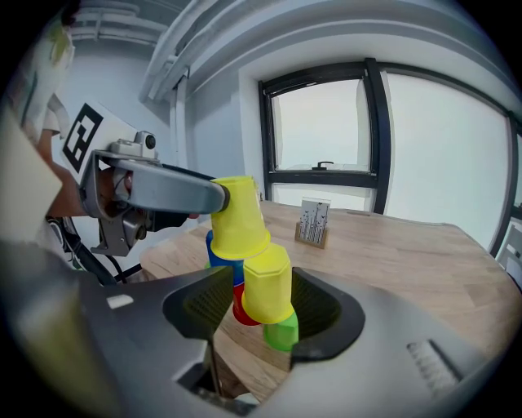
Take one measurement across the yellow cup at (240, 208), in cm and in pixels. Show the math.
True span ≈ 8.0 cm
Edge pixels: (240, 176), (240, 259)
Span in the image = 259 - 176 = 83 px
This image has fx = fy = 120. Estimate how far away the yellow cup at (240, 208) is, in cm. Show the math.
Distance from the camera = focal length × true span / span in the image = 120 × 8.0 / 83 = 11.6 cm
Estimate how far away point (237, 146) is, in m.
0.85
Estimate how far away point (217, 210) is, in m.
0.10
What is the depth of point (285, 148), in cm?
102.9
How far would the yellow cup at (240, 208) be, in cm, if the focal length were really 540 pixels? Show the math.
Distance from the camera = focal length × true span / span in the image = 540 × 8.0 / 83 = 52.0 cm
